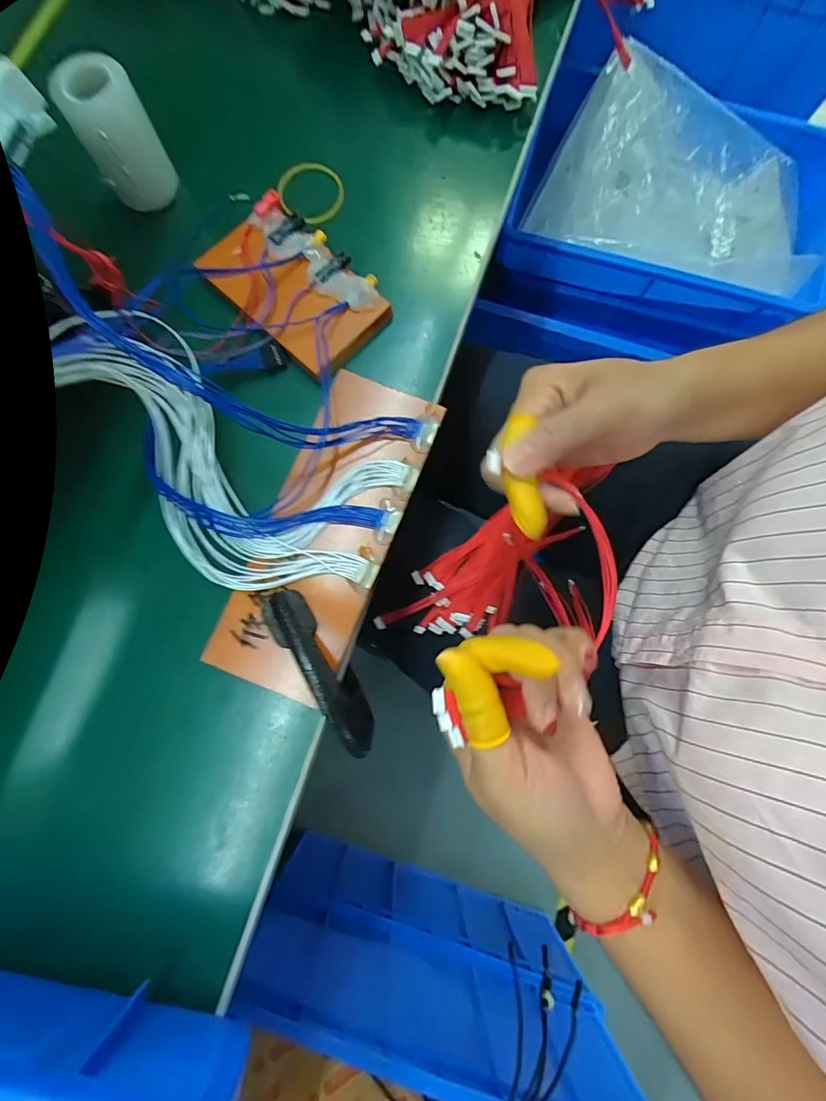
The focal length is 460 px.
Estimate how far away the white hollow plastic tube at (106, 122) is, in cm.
30.5
